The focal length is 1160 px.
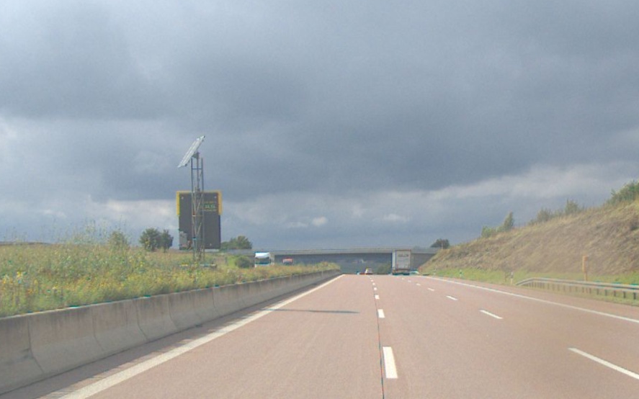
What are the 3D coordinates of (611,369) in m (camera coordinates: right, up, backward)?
(4.22, -2.34, -16.44)

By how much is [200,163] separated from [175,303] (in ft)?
46.3

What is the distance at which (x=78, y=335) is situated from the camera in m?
17.9

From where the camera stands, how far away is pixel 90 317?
18.8 metres

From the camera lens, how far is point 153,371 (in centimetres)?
1636

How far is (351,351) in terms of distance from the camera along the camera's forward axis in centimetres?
1980

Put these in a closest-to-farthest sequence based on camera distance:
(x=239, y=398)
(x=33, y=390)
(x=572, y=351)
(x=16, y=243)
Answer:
1. (x=239, y=398)
2. (x=33, y=390)
3. (x=572, y=351)
4. (x=16, y=243)

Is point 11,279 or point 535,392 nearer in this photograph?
point 535,392

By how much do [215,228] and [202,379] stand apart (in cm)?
2503

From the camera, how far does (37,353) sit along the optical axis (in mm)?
15678

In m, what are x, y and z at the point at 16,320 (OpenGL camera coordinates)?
(-3.79, -1.45, -14.99)

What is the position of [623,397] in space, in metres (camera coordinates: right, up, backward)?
(3.52, -2.18, -13.17)

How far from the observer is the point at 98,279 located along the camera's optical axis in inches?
863

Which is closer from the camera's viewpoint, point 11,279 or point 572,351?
point 11,279

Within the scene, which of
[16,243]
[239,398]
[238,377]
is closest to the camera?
[239,398]

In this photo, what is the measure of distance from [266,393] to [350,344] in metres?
8.27

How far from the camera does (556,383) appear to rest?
14695 millimetres

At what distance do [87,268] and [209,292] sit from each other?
36.0 ft

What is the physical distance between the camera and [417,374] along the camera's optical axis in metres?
15.9

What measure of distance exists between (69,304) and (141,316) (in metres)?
4.34

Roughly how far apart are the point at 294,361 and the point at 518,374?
370cm

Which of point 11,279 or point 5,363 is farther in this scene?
point 11,279

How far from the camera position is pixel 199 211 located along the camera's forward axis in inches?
1572
